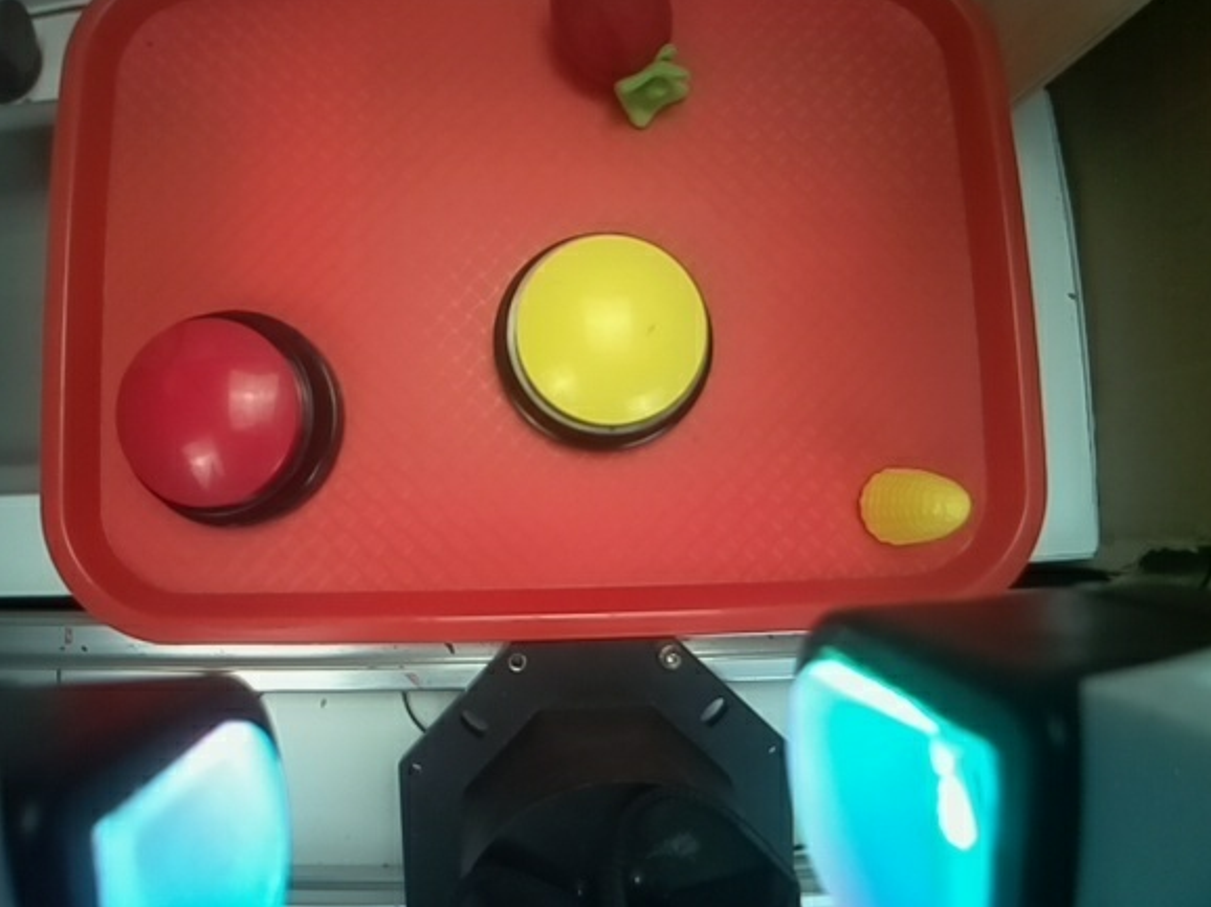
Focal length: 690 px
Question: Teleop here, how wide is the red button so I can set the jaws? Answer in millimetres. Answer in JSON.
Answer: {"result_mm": 69}

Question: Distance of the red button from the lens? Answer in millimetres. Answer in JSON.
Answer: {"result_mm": 241}

